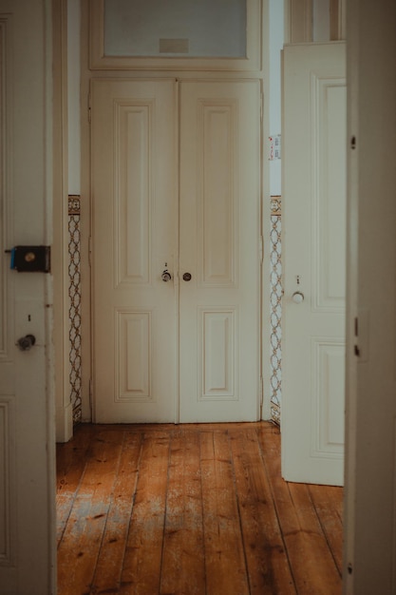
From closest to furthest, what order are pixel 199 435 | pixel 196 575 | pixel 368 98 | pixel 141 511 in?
1. pixel 368 98
2. pixel 196 575
3. pixel 141 511
4. pixel 199 435

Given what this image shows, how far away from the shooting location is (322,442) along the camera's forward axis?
9.93ft

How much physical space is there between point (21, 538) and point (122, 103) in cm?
307

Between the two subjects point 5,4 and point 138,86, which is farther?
point 138,86

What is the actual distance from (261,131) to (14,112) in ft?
8.45

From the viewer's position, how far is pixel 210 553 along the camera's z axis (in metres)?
2.35

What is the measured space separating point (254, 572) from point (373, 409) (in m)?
0.96

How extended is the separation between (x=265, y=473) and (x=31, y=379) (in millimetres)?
1816

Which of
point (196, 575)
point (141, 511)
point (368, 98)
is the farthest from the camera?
point (141, 511)

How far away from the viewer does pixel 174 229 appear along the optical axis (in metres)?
4.10

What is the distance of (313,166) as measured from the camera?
9.61 feet

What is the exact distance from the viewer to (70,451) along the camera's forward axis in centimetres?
358

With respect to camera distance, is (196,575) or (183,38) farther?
(183,38)

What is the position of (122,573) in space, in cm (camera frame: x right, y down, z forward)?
(-29, 106, 220)

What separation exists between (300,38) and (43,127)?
6.68 feet

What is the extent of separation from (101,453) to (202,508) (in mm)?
984

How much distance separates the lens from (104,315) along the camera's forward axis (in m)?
4.12

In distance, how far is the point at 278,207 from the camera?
406 cm

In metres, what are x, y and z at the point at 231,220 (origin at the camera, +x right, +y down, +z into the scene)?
(0.24, -0.55, 4.10)

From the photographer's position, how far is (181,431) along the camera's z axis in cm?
398

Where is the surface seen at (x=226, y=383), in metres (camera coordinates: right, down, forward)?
(0.21, 0.62, 4.15)

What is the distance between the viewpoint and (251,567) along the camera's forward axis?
2244mm

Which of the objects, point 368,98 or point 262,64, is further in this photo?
point 262,64
